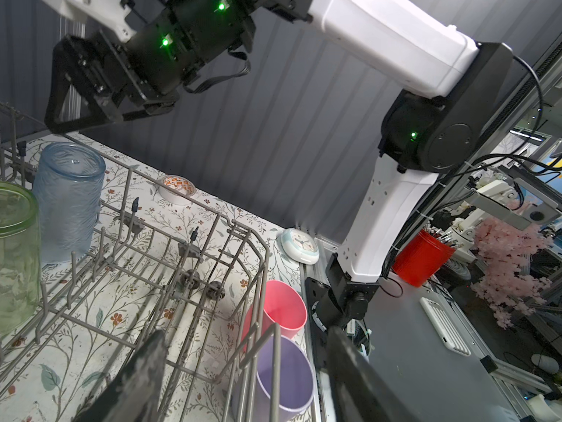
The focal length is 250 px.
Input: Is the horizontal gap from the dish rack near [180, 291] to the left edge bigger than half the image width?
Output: no
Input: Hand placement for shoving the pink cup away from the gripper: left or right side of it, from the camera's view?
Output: left
